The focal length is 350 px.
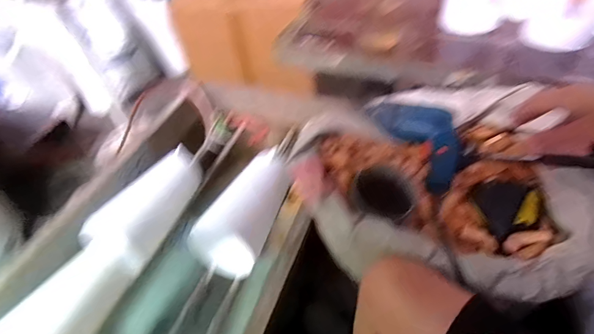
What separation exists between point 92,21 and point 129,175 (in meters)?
1.29

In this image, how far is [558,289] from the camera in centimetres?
47.6

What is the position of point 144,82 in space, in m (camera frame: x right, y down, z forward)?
(-0.854, -0.474, 1.963)

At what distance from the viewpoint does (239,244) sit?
0.73m

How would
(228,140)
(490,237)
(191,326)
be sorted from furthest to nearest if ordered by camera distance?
(228,140) > (191,326) > (490,237)

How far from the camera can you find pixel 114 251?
2.297 ft

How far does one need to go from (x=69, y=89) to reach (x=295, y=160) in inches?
62.06

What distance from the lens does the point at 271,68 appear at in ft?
3.99

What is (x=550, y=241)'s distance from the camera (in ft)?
1.72

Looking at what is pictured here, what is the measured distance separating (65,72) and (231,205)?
146.9 centimetres

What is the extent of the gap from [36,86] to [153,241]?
1.39 meters

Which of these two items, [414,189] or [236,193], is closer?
[414,189]

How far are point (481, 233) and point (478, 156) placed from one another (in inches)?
7.71

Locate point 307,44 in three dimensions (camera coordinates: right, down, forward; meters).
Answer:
(0.025, -0.281, 0.806)

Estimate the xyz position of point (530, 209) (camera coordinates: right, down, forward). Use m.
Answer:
(0.362, 0.066, 0.544)

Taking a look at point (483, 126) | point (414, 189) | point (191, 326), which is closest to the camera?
point (414, 189)

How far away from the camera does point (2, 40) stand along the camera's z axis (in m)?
1.50

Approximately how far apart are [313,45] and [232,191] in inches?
14.84

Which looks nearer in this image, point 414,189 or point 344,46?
point 414,189

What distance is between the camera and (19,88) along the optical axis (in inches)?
61.09

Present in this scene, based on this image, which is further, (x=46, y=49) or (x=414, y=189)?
(x=46, y=49)

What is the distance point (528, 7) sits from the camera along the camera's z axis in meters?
0.83

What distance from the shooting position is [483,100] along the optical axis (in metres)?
0.66
